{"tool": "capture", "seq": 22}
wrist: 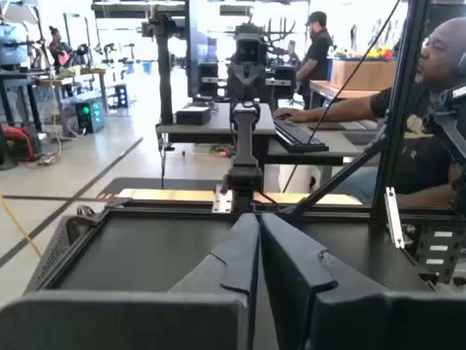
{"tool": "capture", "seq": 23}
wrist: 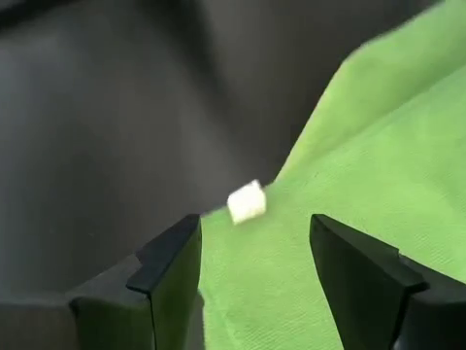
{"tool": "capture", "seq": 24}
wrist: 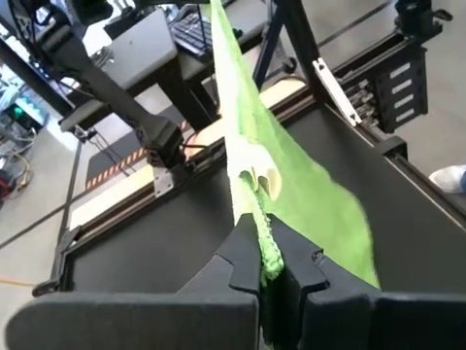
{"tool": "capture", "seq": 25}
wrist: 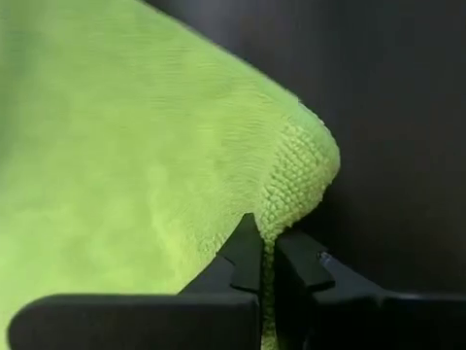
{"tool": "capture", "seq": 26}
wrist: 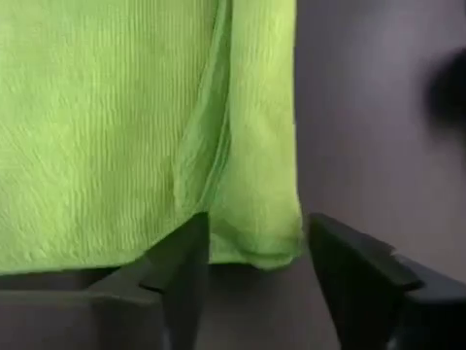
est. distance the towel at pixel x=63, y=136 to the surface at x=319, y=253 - 0.09m.
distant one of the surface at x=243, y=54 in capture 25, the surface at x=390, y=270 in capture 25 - The surface at x=243, y=54 in capture 25.
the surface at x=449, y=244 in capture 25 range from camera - 0.14m.
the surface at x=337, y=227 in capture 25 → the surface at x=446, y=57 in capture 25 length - 0.10m.
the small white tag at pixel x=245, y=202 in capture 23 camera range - 0.21m.
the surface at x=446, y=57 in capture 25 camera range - 0.16m.
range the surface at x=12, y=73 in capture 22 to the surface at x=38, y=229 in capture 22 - 2.28m.
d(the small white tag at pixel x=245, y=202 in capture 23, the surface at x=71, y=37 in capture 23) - 0.28m.
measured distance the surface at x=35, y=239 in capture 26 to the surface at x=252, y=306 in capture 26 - 0.08m.
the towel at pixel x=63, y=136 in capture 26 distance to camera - 0.11m.
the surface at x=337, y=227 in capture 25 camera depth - 0.16m.
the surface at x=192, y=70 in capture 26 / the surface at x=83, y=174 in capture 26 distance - 0.06m.
